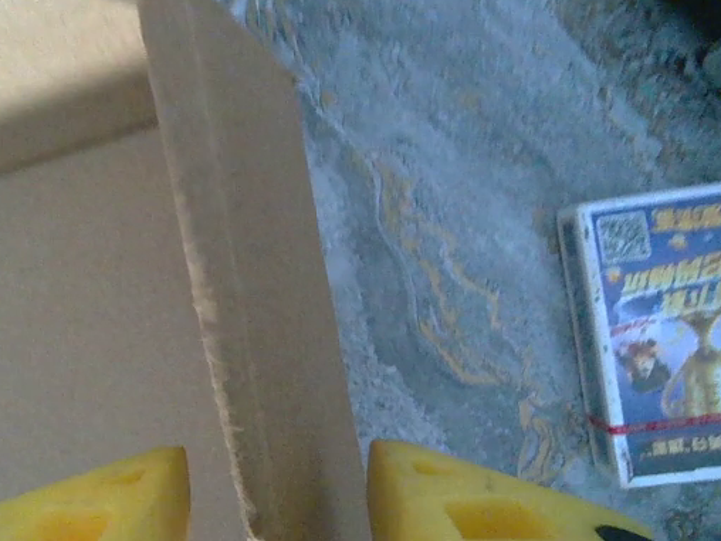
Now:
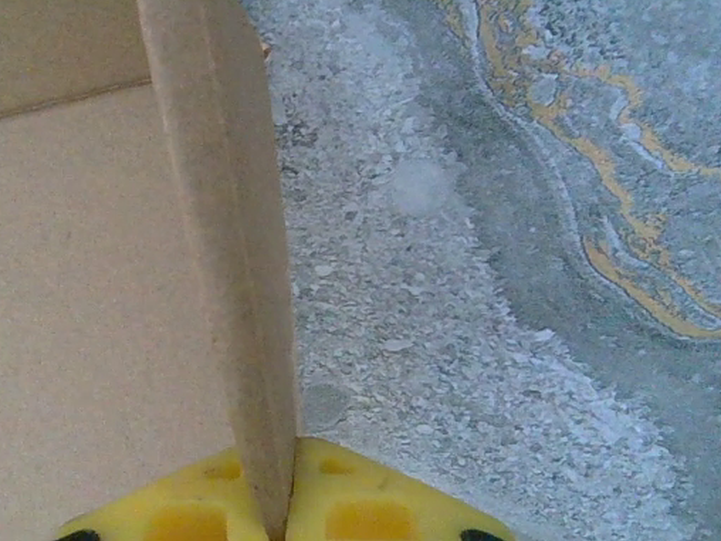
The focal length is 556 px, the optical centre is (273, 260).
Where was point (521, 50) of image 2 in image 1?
[400, 208]
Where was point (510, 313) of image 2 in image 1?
[374, 353]
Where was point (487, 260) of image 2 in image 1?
[366, 319]
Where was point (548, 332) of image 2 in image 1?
[394, 368]
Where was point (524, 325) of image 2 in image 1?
[381, 362]
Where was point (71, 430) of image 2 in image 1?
[70, 392]
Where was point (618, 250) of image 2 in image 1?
[435, 326]
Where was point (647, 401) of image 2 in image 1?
[441, 416]
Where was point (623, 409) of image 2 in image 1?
[428, 420]
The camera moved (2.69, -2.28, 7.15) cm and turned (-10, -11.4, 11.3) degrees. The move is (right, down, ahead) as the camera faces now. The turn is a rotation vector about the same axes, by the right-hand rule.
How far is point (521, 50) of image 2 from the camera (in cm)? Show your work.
Match in image 1: (400, 208)
Lens distortion: small
With the camera's turn undone = (400, 208) rotated by (10, 11.4, -11.3) degrees = (506, 62)
Parallax in x = 506 - 521 = -15 px
Pixels from centre = 506 - 273 = 233 px
Depth = (focal length * move right - pixels from centre * move ahead) / parallax = (556 * 2.69 - 233 * 7.15) / (-15) = (1495.64 - 1665.95) / (-15) = -170.31 / (-15) = 11.4 cm
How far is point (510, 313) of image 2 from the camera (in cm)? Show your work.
Match in image 1: (374, 353)
Lens distortion: small
With the camera's turn undone = (374, 353) rotated by (10, 11.4, -11.3) degrees = (500, 224)
Parallax in y = 224 - 313 = -89 px
Pixels from centre = 224 - 260 = -36 px
Depth = (focal length * move down - pixels from centre * move ahead) / parallax = (556 * (-2.28) - (-36) * 7.15) / (-89) = (-1267.68 - (-257.4)) / (-89) = -1010.28 / (-89) = 11.4 cm
